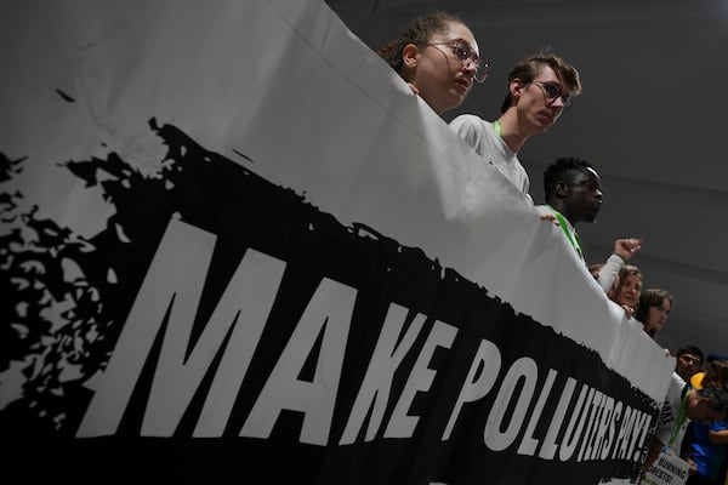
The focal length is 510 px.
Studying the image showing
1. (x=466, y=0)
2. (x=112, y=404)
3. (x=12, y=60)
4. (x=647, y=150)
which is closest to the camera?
(x=12, y=60)

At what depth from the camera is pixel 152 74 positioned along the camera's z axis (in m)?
0.46

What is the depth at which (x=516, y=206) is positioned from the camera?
1042 mm

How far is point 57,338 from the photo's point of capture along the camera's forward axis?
44 centimetres

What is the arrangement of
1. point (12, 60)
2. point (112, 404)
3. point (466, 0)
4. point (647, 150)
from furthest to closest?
point (647, 150), point (466, 0), point (112, 404), point (12, 60)

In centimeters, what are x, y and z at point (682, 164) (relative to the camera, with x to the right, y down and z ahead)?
(297, -73, 473)

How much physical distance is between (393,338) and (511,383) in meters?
0.46

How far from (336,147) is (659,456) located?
9.77ft

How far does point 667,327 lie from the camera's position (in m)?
9.32

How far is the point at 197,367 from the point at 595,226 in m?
6.66

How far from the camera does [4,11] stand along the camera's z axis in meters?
0.37

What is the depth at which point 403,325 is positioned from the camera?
0.79m

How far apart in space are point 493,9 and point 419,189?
12.3ft

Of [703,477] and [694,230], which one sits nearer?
[703,477]

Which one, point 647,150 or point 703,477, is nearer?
point 703,477

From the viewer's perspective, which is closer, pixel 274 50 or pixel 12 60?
pixel 12 60

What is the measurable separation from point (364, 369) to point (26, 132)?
0.51 metres

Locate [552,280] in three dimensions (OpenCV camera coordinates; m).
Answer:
(0.45, 0.09, 1.21)

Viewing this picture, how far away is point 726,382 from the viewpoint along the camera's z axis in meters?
3.08

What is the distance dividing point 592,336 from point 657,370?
101 centimetres

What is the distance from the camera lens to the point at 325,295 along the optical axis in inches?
26.0

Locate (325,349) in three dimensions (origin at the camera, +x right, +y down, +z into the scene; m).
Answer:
(-0.05, 0.14, 0.68)

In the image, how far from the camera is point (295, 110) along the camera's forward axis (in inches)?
23.4
